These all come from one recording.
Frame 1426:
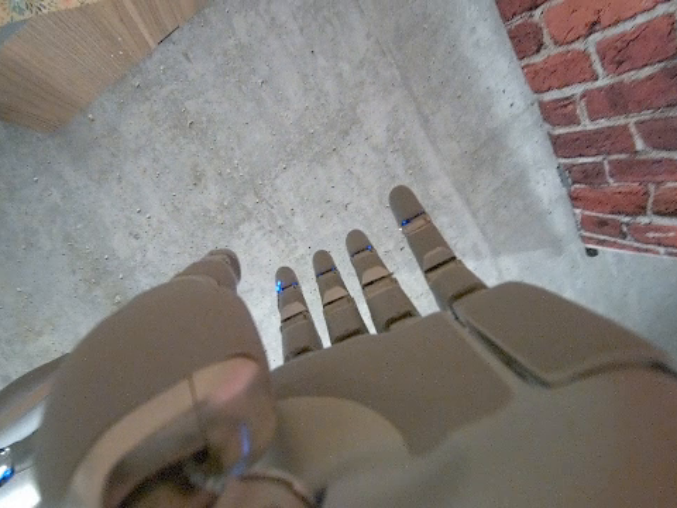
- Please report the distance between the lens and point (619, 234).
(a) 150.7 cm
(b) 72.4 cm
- (b) 72.4 cm
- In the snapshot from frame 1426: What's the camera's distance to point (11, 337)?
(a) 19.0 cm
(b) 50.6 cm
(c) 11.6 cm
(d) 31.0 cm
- (b) 50.6 cm
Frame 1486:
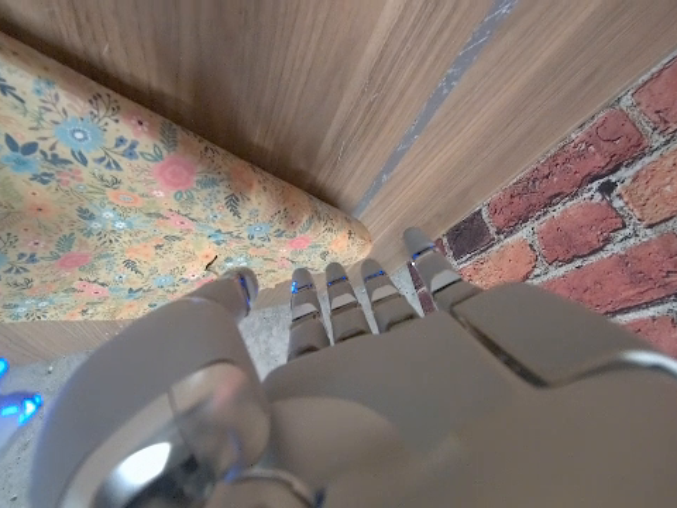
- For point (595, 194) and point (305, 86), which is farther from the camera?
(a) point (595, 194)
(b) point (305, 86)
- (a) point (595, 194)
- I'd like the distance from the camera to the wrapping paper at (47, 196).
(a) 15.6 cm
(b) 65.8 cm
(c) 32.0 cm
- (a) 15.6 cm
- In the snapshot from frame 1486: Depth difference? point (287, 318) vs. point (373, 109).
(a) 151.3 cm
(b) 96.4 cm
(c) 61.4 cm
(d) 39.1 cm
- (d) 39.1 cm
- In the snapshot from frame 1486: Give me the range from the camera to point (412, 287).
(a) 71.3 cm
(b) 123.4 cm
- (a) 71.3 cm
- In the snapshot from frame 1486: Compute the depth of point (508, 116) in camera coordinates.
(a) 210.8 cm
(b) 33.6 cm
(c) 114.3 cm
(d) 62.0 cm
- (b) 33.6 cm
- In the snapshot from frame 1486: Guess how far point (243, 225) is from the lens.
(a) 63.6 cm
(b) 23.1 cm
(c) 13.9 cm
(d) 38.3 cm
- (b) 23.1 cm
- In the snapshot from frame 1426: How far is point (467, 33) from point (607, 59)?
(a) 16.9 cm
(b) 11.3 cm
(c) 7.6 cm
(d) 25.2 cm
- (d) 25.2 cm
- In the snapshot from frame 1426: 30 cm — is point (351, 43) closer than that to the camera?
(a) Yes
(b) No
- (b) No
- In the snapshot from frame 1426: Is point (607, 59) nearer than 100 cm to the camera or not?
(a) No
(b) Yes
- (b) Yes
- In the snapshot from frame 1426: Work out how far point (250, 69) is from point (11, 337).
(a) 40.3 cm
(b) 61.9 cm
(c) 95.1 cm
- (b) 61.9 cm
